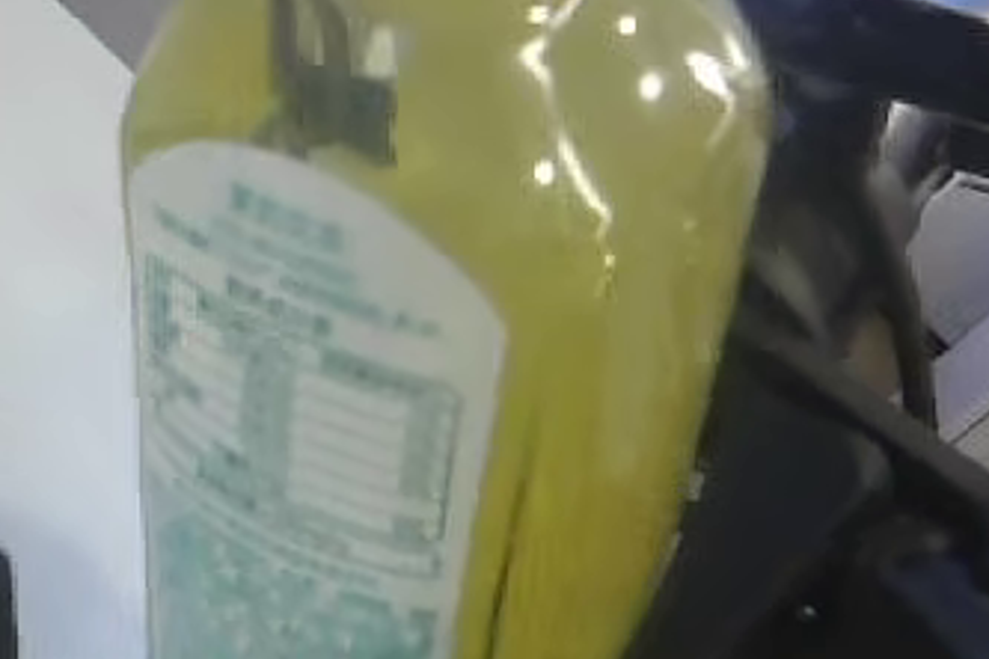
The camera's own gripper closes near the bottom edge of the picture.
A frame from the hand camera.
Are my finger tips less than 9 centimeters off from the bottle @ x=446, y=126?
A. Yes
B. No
A. Yes
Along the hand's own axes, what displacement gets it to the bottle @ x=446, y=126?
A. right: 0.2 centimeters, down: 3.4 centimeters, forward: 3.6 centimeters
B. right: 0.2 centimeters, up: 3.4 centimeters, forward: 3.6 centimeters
B. right: 0.2 centimeters, up: 3.4 centimeters, forward: 3.6 centimeters
